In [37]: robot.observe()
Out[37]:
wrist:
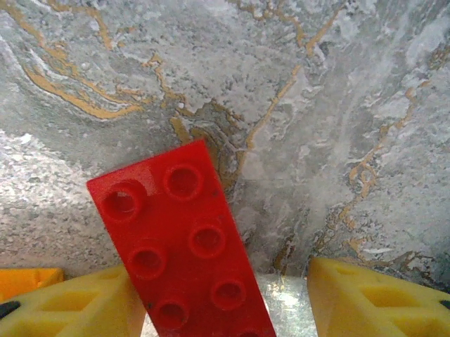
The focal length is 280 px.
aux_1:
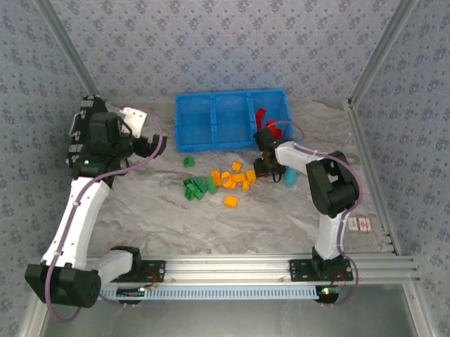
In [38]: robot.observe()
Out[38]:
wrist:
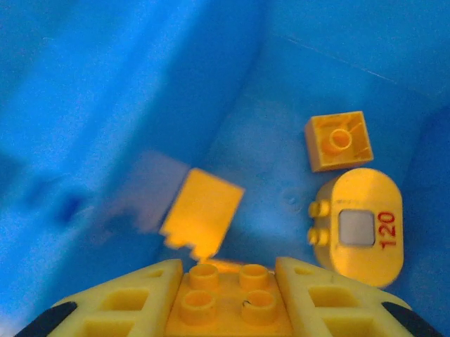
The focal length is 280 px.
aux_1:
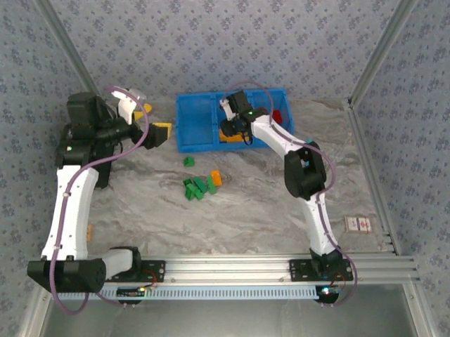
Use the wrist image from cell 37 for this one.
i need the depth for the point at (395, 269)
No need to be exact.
10 centimeters.
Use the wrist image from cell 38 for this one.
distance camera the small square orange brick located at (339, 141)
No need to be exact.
The depth is 17 centimeters.
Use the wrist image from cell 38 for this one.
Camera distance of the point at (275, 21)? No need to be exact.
18 centimeters.
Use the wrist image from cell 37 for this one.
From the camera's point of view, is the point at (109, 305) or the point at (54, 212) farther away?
The farther one is the point at (54, 212).
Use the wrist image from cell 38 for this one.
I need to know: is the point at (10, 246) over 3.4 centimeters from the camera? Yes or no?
yes
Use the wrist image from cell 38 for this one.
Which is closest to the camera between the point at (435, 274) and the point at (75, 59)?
The point at (435, 274) is nearer.
